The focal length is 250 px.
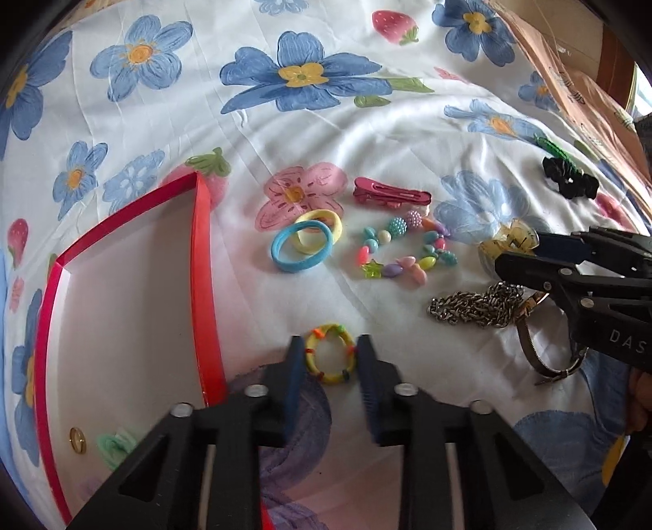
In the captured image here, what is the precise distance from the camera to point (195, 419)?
6.1 centimetres

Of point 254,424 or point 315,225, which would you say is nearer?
point 254,424

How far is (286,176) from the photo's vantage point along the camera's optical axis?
8.02 inches

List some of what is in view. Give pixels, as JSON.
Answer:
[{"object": "small yellow beaded ring", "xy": [330, 354]}]

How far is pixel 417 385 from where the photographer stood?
111 millimetres

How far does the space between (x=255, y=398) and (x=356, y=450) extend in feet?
0.19

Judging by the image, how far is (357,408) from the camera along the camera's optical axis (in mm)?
107

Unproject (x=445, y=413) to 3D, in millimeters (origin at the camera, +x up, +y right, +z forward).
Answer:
(-43, 37, 67)

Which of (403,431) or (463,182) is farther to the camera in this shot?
(463,182)

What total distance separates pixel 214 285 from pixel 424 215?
151mm

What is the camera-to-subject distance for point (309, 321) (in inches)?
5.28

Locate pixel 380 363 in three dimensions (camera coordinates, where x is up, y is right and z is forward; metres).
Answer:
(-0.033, 0.020, 0.096)

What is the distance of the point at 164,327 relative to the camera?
131 millimetres

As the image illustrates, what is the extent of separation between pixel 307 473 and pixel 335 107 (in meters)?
0.35

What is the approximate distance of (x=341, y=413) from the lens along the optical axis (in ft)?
0.35

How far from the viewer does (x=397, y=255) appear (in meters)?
0.15

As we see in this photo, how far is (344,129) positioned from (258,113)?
5.45 inches

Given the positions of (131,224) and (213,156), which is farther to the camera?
(213,156)
